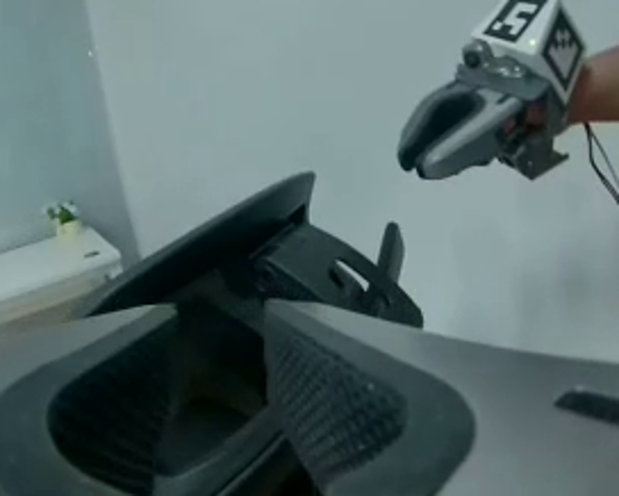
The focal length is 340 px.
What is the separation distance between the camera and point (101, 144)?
1.566 metres

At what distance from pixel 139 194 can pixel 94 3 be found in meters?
1.141

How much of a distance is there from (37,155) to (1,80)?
1.424 feet

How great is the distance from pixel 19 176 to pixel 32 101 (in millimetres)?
398

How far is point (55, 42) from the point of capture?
48.16 inches

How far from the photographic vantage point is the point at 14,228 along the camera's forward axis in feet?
4.384

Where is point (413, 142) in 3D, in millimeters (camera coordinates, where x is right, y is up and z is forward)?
(99, 94, 312)

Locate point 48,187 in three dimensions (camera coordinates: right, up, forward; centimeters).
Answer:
(-131.5, 24.5, 141.6)

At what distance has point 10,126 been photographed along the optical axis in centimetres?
119.0

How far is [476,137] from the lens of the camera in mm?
260

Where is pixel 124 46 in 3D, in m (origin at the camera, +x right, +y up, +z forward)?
(-1.009, 1.094, 1.484)

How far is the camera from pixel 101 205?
1652 millimetres

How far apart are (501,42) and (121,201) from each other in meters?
1.916

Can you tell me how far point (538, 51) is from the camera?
23.5cm

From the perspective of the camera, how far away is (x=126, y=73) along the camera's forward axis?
1.535m

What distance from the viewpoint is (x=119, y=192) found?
171.3cm
